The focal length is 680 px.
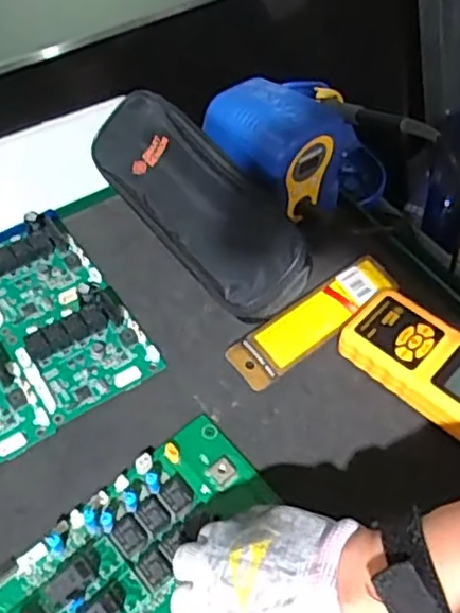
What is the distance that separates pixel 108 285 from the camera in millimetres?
563

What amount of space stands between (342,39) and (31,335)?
2.602ft

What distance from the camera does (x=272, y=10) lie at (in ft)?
3.417

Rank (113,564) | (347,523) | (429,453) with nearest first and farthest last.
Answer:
(347,523)
(113,564)
(429,453)

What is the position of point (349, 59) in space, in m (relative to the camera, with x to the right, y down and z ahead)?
(0.198, -0.410, 1.110)

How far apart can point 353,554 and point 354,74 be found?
0.943m

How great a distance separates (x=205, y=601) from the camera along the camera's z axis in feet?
1.209

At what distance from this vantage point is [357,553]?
35.9 centimetres

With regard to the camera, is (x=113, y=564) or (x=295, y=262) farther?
(x=295, y=262)

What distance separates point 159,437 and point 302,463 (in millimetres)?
105

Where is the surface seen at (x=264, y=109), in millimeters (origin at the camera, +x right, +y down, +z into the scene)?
(28, -161, 547)

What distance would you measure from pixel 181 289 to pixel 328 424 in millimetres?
161

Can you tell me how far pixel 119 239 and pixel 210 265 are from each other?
0.312 ft

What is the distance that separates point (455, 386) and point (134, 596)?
26.7 centimetres

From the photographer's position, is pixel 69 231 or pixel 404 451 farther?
pixel 69 231

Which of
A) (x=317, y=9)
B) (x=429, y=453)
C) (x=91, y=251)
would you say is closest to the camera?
(x=429, y=453)

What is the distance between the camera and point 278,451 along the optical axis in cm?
49.5

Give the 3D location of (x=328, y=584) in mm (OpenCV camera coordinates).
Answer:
(49, 139, 346)

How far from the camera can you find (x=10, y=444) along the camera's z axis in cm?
48.1

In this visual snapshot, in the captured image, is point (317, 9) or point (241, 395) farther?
point (317, 9)

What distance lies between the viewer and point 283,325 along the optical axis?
0.544 metres

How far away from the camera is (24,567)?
437mm

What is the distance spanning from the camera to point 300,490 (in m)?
0.480
